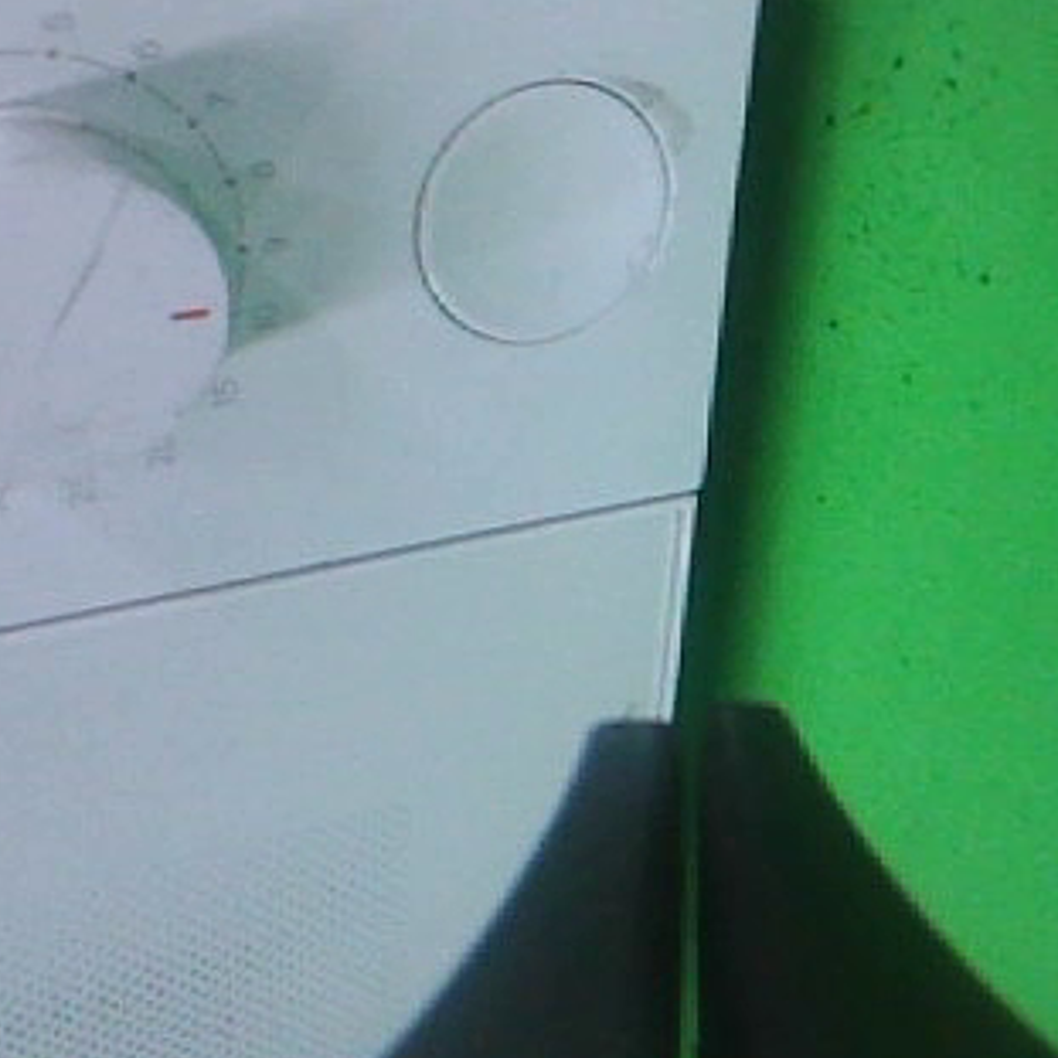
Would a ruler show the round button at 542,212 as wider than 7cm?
Nope
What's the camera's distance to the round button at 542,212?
214mm
